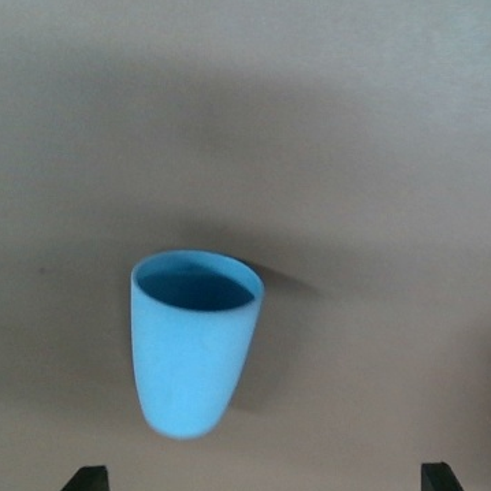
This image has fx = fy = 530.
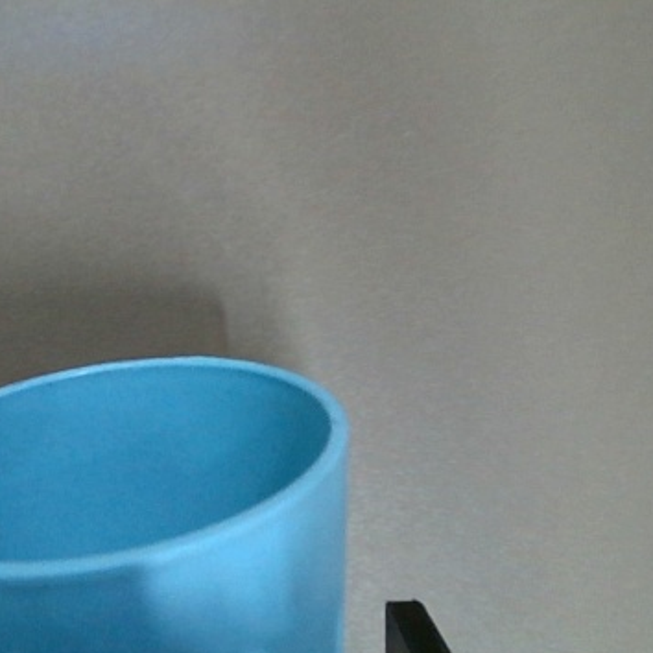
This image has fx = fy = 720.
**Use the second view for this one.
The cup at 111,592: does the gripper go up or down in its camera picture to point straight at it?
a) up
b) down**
a

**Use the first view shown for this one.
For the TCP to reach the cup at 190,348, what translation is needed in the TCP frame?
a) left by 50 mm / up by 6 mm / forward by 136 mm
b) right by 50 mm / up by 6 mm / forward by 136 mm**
a

